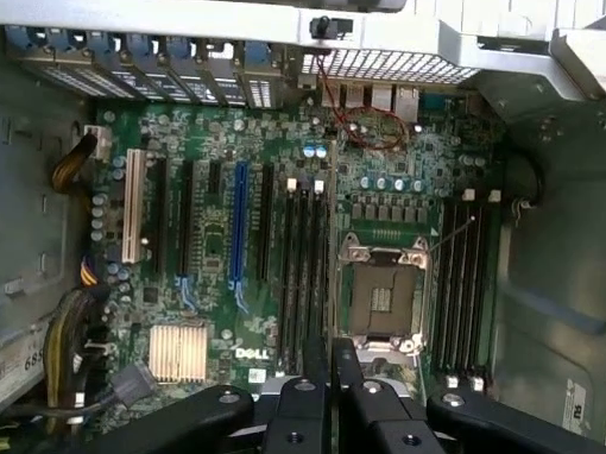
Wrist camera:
depth reading for point 485,234: 37.5 cm
point 502,155 range from camera: 37.3 cm
point 18,227 or point 174,33 in front: point 174,33
point 127,70 to point 174,33 straight line: 7.5 cm
depth margin point 127,70 over point 170,32: 6.1 cm
